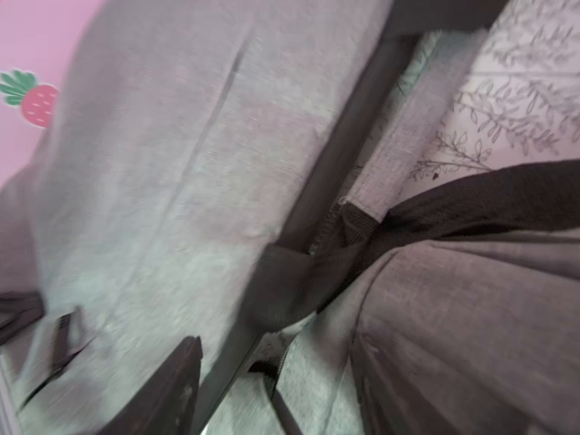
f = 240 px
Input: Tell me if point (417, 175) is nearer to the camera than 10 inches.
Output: yes
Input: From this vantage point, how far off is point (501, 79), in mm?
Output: 123 millimetres or so.
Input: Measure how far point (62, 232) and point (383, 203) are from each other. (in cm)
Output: ~20.5 centimetres
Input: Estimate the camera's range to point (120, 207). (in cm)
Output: 14.9 centimetres, roughly.
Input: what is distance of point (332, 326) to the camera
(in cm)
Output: I'd say 10.6 centimetres.
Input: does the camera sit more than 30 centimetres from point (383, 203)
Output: no
